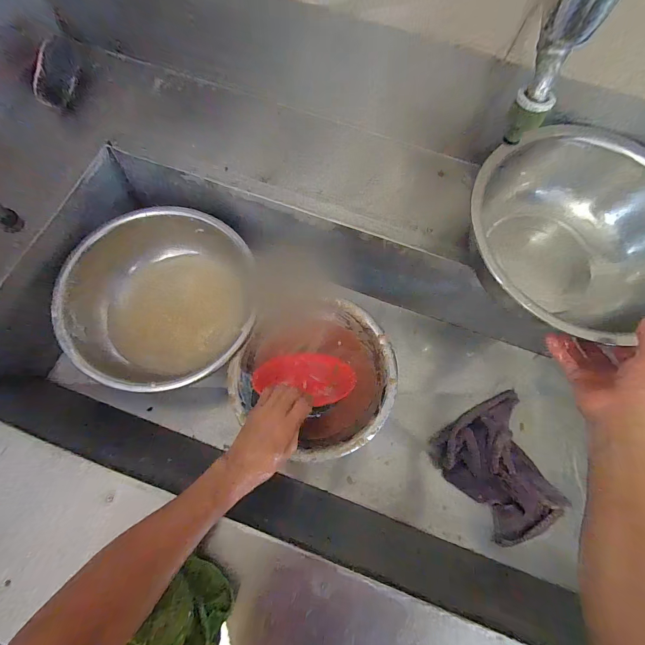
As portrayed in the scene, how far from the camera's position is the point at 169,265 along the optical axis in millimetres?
624

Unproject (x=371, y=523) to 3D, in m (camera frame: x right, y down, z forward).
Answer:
(0.089, 0.366, 0.564)

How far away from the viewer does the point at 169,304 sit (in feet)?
2.067

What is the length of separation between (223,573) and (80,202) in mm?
654

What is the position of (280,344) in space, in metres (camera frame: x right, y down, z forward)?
(-0.083, 0.044, 0.608)

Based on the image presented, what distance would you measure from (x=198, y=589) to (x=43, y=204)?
0.773 m

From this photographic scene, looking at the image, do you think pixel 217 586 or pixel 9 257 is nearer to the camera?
pixel 217 586

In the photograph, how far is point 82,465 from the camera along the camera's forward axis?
0.424 meters

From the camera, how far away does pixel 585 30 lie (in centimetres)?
23.5

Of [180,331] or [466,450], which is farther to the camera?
[180,331]

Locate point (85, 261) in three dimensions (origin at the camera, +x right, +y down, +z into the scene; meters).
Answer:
(-0.430, -0.110, 0.561)

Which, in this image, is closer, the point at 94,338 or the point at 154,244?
the point at 94,338

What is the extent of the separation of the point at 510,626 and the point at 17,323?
3.192 ft

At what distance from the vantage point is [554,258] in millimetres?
564

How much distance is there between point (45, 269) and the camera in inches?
21.58

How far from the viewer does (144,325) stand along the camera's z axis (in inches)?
24.27

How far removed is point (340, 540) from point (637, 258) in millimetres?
676

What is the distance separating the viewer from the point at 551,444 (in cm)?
59.6

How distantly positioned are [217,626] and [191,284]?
53.1 cm

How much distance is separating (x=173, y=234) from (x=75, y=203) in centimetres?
17.1

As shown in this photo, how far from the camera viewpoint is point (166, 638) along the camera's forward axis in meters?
0.329
